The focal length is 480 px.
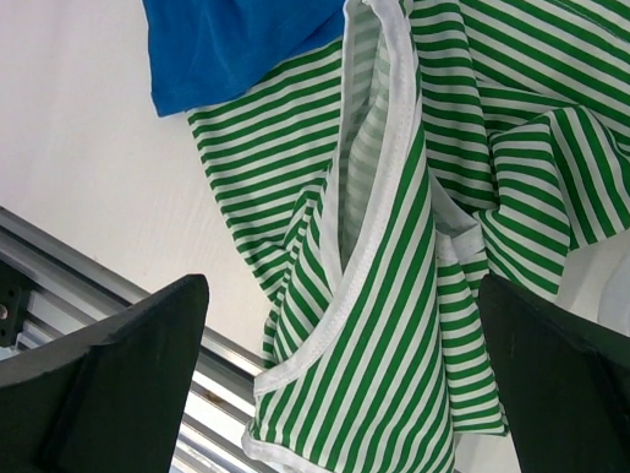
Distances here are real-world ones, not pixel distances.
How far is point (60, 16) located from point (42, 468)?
39.9 centimetres

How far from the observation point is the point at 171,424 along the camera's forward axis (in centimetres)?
12.5

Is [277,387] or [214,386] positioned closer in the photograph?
[277,387]

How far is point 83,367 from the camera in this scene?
3.35 inches

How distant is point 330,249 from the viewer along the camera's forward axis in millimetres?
262

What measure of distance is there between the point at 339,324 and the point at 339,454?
2.85 inches

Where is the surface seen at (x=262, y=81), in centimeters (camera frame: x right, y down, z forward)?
(-3.5, -10.4, 32.1)

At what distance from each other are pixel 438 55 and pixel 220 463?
335 millimetres

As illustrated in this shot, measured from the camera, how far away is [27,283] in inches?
16.88

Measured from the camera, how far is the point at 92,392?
0.284ft

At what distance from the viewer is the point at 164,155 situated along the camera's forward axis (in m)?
0.360

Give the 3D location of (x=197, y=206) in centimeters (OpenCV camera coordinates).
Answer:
(-8.5, -2.2, 35.5)

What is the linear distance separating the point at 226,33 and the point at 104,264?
21.0 centimetres

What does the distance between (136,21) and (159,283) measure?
0.195 metres

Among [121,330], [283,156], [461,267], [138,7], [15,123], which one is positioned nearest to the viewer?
[121,330]

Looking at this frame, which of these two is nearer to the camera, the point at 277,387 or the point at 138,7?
the point at 277,387

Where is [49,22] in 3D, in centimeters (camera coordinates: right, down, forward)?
(-20.8, -16.8, 38.3)

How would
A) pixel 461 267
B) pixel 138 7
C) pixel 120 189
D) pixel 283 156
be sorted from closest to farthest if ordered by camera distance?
1. pixel 461 267
2. pixel 283 156
3. pixel 138 7
4. pixel 120 189

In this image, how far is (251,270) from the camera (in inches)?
13.52

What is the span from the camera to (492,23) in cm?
26.3

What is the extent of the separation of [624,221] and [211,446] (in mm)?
330

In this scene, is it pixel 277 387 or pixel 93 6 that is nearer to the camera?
pixel 277 387

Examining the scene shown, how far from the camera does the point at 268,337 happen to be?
309 mm
